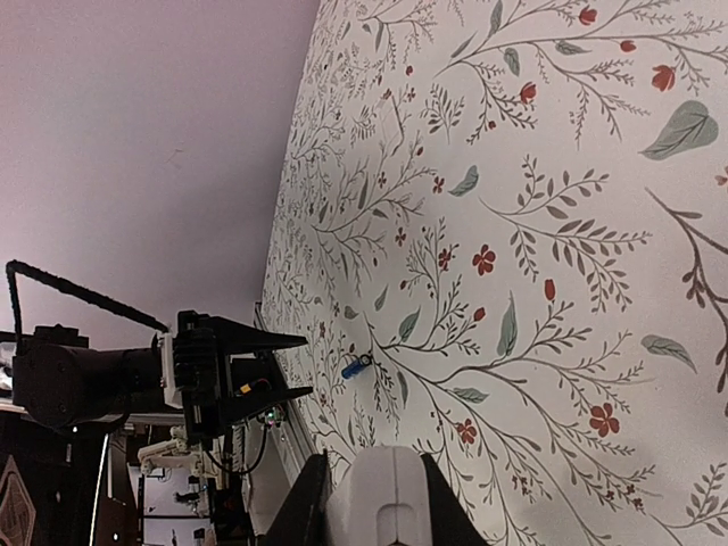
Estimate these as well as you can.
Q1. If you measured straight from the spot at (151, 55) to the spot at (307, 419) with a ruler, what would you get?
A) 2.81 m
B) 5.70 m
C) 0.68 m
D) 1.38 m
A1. C

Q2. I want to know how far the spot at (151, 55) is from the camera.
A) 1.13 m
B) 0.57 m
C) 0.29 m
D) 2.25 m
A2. B

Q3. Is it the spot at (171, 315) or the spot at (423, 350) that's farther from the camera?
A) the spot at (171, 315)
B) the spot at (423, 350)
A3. A

